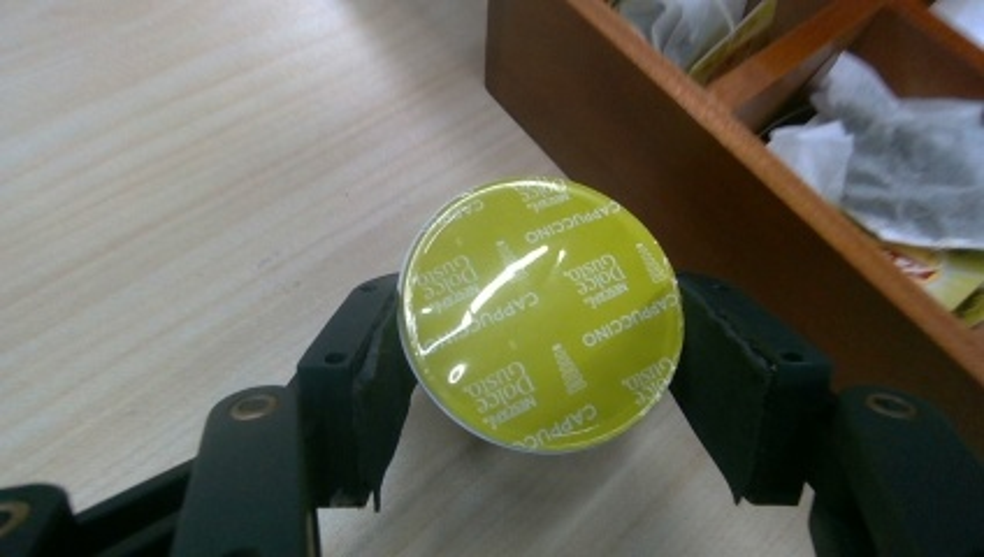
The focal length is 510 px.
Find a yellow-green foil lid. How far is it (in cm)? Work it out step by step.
Position in the image: (541, 312)
Opposite edges: (400, 315), (681, 315)
Apparent size = 681 - 400 = 281 px
Physical size: about 4.9 cm
Depth = focal length * physical size / apparent size = 510 * 4.9 / 281 = 8.9 cm
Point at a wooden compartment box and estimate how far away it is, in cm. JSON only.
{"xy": [646, 133], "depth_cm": 11.4}
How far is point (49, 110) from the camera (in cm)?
15.0
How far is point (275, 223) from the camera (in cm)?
14.1
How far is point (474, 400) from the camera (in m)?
0.083
